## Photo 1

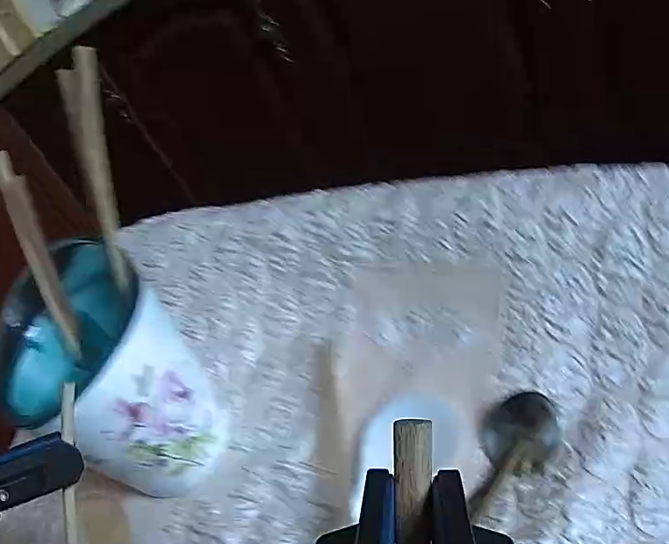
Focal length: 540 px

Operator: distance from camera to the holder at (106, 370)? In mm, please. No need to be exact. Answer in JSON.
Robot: {"result_mm": 256}
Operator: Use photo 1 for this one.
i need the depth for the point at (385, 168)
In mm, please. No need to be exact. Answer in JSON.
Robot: {"result_mm": 927}
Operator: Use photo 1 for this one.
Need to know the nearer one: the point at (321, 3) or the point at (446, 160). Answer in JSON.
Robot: {"result": "point at (321, 3)"}
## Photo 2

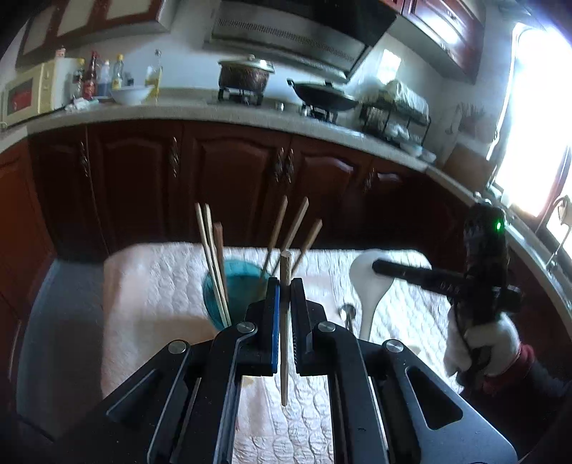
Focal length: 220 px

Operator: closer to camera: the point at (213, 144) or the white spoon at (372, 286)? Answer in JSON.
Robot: {"result": "white spoon at (372, 286)"}
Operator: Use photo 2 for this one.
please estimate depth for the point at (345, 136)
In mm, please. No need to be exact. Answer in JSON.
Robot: {"result_mm": 794}
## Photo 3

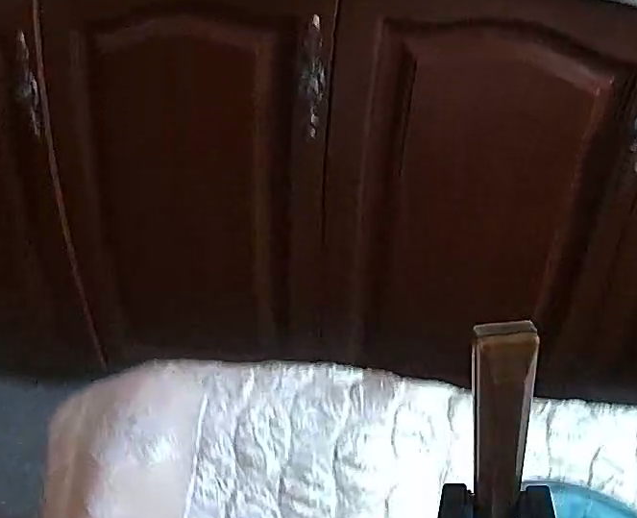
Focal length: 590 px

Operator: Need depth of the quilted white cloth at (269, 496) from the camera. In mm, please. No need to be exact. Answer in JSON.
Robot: {"result_mm": 289}
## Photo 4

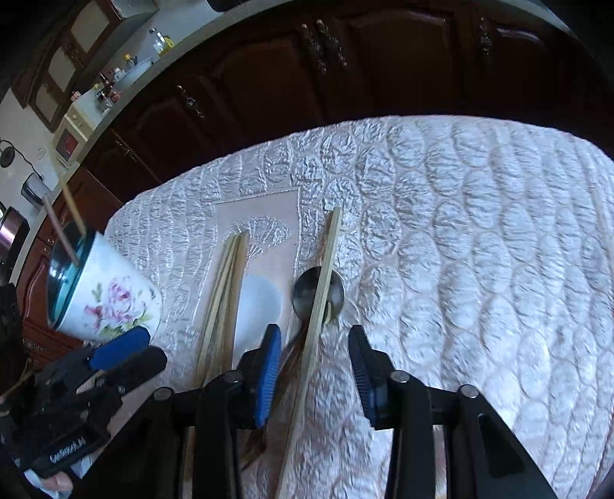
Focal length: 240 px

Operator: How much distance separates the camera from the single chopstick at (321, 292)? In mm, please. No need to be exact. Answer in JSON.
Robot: {"result_mm": 157}
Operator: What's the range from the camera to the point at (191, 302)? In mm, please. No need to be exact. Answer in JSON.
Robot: {"result_mm": 212}
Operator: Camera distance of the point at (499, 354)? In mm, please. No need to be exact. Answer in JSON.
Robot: {"result_mm": 106}
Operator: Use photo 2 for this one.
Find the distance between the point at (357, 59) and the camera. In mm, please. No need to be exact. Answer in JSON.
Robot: {"result_mm": 949}
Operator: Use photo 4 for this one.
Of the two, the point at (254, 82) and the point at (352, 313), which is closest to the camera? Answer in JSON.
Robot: {"result": "point at (352, 313)"}
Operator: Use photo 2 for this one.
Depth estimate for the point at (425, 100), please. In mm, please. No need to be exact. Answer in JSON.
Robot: {"result_mm": 1236}
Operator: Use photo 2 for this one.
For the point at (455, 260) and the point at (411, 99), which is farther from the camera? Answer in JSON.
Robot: {"result": "point at (411, 99)"}
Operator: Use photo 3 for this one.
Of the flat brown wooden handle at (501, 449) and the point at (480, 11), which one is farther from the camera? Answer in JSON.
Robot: {"result": "point at (480, 11)"}
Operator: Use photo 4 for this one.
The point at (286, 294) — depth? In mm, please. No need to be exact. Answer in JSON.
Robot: {"result_mm": 179}
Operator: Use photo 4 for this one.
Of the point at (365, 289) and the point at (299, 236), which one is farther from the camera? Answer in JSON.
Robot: {"result": "point at (299, 236)"}
